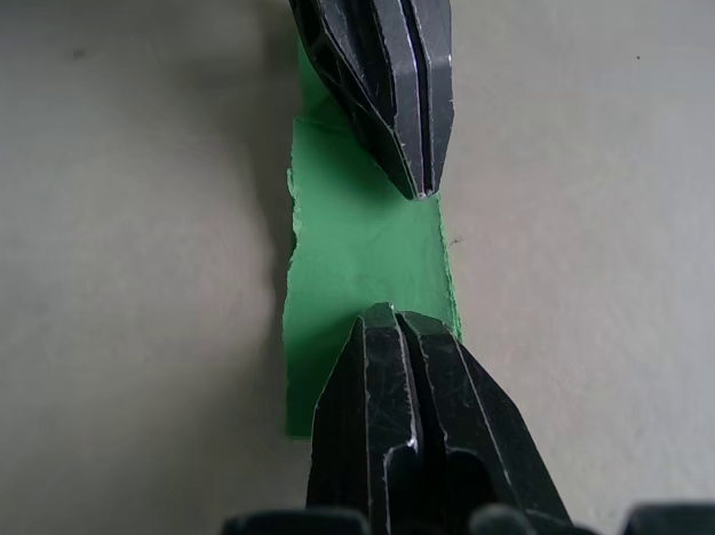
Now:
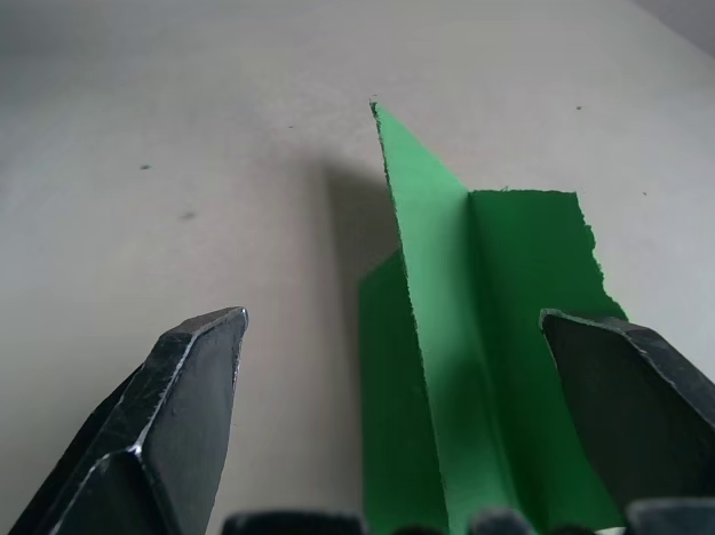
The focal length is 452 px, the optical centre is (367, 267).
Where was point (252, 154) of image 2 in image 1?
out of view
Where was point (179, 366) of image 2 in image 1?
on the gripper
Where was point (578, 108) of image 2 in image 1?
out of view
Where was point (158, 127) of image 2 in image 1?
out of view
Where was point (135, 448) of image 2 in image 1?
on the gripper
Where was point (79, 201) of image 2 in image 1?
out of view
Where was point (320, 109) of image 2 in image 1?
out of view
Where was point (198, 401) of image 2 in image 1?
on the gripper
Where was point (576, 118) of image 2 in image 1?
out of view
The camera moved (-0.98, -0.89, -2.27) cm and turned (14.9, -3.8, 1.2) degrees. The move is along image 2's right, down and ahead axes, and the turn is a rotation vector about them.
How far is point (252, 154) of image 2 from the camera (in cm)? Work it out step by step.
Match in image 1: out of view, so can't triangulate
Depth by eye ≈ 17.8 cm
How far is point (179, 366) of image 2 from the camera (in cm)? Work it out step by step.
Match in image 1: it moves with the camera, so can't triangulate
Depth by eye ≈ 6.7 cm
